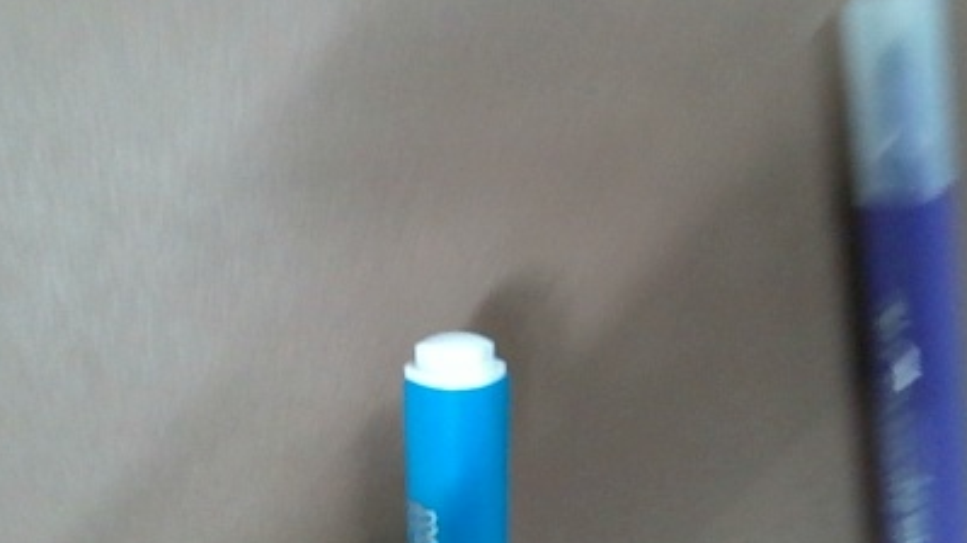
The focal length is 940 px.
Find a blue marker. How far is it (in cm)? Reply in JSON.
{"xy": [895, 20], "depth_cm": 15.9}
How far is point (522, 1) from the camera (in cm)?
16.2
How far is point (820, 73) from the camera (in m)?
0.169
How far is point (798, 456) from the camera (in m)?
0.184
